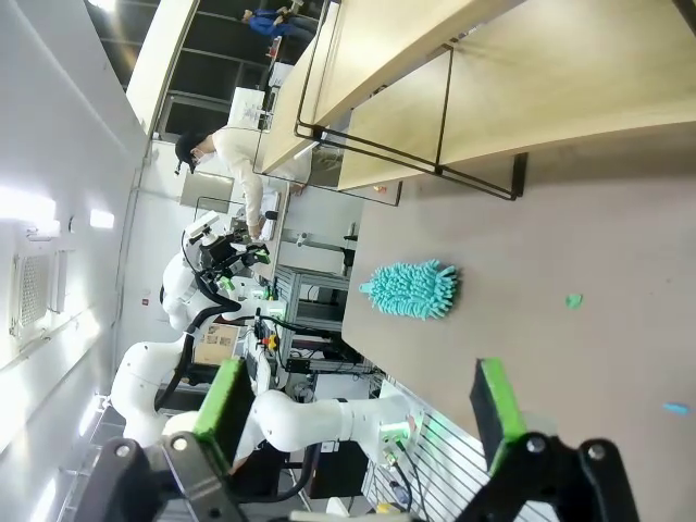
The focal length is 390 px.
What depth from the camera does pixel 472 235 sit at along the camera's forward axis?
670mm

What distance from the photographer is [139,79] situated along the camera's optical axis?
3.492 metres

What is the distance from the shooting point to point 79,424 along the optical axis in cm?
286.2

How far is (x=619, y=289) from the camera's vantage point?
0.387 m

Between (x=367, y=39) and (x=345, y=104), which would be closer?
(x=367, y=39)

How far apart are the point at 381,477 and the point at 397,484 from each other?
0.319 feet

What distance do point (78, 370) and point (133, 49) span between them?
3397 mm

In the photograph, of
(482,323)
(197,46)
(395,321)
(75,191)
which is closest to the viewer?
(482,323)

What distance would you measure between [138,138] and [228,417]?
426.2cm

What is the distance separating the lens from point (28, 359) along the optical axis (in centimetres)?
201.5

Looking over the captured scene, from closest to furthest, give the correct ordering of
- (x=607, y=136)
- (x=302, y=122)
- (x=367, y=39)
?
(x=607, y=136), (x=367, y=39), (x=302, y=122)

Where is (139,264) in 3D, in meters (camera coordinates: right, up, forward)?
(-2.269, 0.042, 3.853)

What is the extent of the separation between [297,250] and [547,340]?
280.7 cm

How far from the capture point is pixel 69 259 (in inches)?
100.94

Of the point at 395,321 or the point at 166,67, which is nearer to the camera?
the point at 395,321

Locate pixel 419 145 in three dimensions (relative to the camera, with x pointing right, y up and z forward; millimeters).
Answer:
(107, 188, 572)

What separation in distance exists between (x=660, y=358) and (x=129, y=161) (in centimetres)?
427.6

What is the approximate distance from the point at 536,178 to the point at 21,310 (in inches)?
110.99

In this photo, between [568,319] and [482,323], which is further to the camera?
[482,323]

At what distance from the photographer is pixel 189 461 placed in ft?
0.274

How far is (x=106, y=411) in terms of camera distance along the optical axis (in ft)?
10.877

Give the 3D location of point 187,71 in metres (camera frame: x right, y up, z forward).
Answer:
(-1.789, 2.187, 3.724)

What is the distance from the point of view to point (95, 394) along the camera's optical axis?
3243mm
